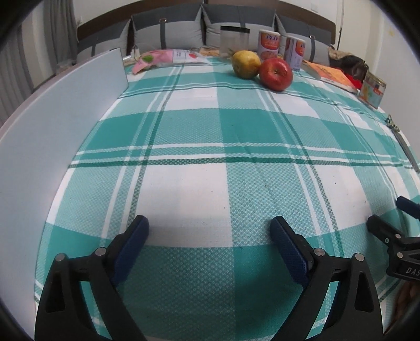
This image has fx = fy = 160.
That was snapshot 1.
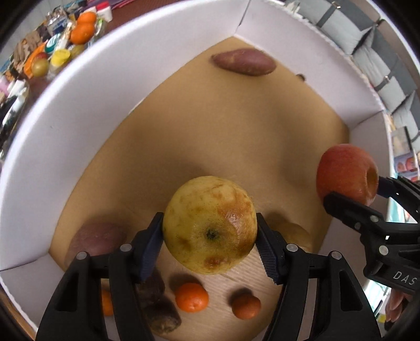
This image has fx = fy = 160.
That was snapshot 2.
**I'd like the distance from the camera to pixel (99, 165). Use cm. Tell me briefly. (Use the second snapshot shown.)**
13.8 centimetres or so.

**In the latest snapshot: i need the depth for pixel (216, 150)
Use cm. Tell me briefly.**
Somewhere near 16.3 centimetres.

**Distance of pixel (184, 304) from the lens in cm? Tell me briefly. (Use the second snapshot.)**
Estimated at 10.9 centimetres.

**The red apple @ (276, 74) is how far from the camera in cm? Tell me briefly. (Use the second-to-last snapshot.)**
The depth is 23.5 centimetres.

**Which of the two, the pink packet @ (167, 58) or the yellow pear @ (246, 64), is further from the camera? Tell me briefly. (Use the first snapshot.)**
Farther: the pink packet

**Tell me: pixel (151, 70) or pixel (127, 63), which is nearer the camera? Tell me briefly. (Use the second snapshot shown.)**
That would be pixel (127, 63).

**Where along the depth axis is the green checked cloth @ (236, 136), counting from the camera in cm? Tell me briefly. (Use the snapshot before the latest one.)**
The green checked cloth @ (236, 136) sits about 17.4 centimetres away.

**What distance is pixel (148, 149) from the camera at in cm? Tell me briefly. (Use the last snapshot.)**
Depth: 15.1 centimetres.

